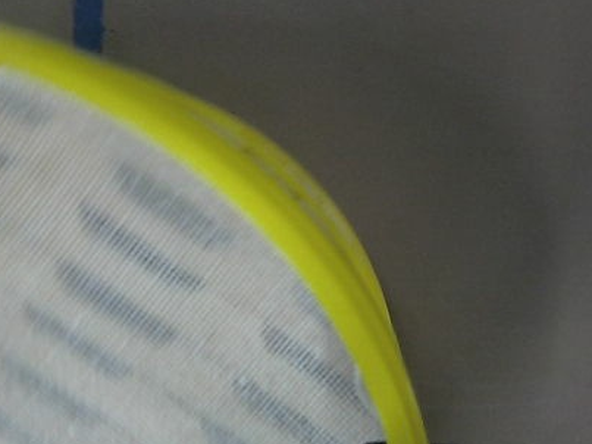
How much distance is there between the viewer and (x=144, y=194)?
151mm

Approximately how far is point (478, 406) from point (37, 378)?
0.16 metres

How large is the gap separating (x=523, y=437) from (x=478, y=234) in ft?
0.26

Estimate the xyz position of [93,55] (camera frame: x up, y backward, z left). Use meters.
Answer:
(0.058, -0.245, 0.070)

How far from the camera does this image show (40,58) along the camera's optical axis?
12.6 cm

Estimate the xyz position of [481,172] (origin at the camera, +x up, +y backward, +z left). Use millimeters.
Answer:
(18, -238, -66)

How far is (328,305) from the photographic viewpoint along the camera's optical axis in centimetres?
11.4

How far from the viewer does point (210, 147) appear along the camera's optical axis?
0.12m

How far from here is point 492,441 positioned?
0.25 meters

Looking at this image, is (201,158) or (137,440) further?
(137,440)

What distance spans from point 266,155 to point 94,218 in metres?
0.08

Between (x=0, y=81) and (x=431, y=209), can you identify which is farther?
(x=431, y=209)

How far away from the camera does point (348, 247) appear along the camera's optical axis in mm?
124

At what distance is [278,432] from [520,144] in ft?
0.46

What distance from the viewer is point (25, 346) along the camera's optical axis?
0.17 meters

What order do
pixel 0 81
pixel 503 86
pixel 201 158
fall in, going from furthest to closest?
1. pixel 503 86
2. pixel 0 81
3. pixel 201 158

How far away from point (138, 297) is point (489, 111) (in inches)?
5.55

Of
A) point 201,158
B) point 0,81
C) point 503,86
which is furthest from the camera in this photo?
point 503,86

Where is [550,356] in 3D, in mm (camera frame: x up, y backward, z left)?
(-50, -244, -95)

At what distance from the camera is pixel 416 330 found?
24.7 centimetres

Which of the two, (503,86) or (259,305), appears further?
(503,86)

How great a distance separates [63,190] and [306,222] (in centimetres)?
6.5

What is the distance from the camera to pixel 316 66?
0.783 feet
